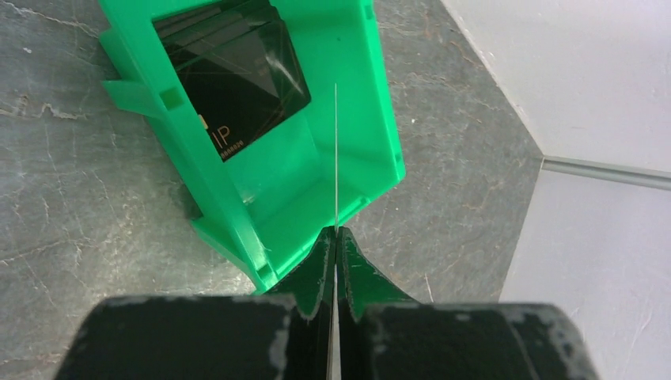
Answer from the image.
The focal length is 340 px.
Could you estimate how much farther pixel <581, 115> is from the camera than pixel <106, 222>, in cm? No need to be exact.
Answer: 34cm.
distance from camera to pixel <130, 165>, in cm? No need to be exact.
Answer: 18cm.
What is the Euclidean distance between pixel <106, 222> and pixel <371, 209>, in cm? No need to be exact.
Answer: 23cm.
